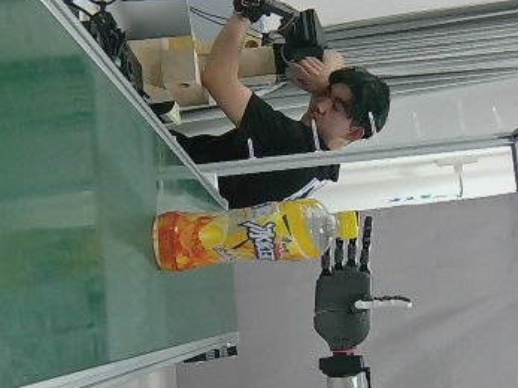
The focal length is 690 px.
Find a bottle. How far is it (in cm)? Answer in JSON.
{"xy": [245, 236], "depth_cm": 75.4}
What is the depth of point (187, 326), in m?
0.895
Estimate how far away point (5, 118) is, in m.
0.385
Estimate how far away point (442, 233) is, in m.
1.696
